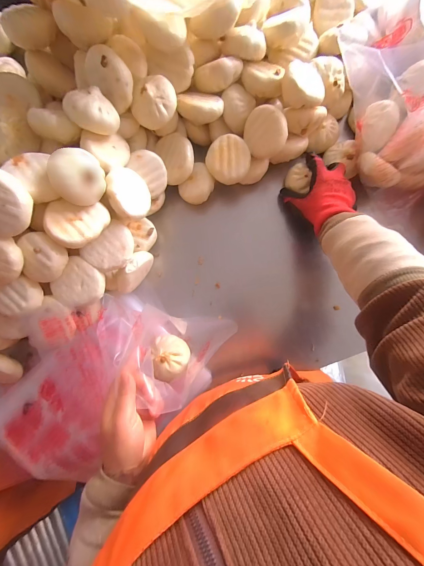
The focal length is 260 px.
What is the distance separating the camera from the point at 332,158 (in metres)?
0.49

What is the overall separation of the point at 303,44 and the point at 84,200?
1.489ft

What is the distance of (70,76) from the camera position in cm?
42.8

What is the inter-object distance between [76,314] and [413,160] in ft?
1.99

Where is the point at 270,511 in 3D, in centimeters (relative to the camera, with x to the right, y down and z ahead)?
(3.7, 14.2, 16.2)

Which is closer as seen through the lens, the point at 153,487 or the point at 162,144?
the point at 153,487

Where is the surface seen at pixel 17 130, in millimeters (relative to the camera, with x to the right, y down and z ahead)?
(-286, -224, 382)

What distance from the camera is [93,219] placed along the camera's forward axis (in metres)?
0.38

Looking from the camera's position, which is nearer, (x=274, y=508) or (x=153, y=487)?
(x=274, y=508)

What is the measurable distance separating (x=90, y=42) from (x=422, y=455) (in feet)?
2.00

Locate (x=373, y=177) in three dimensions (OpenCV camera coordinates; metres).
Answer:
(0.273, -0.178, 0.440)

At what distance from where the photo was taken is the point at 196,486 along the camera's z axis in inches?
7.53

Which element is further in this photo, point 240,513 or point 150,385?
point 150,385

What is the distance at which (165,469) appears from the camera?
22.2 centimetres

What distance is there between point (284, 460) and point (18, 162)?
0.46 metres

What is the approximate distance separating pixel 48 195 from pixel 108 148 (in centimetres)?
11.6

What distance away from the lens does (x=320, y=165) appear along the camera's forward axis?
44.6 centimetres

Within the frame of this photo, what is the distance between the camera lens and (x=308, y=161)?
47.9 centimetres

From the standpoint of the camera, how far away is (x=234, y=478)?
0.19 metres

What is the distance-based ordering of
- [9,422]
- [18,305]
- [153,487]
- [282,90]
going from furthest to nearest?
[9,422]
[282,90]
[18,305]
[153,487]

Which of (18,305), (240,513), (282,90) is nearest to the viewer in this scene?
(240,513)

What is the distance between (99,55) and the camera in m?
0.35

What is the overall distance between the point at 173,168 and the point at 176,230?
0.14 metres
